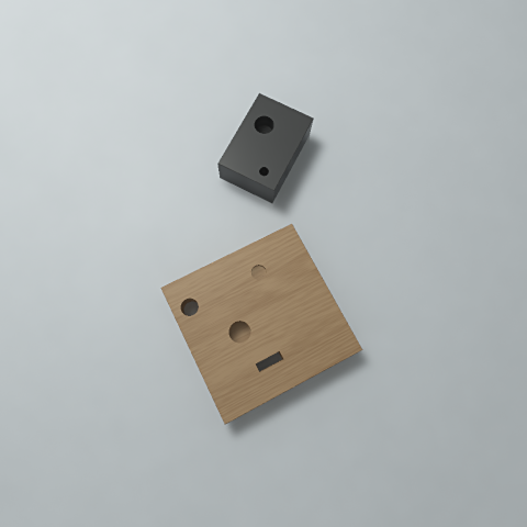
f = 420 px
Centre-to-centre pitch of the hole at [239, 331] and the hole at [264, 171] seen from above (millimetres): 123 millimetres
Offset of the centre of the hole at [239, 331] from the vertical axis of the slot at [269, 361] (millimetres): 30 millimetres
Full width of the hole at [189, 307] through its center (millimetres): 13 millimetres
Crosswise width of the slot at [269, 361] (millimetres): 7 millimetres
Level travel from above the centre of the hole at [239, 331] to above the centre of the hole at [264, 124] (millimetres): 163 millimetres
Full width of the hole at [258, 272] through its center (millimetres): 12 millimetres
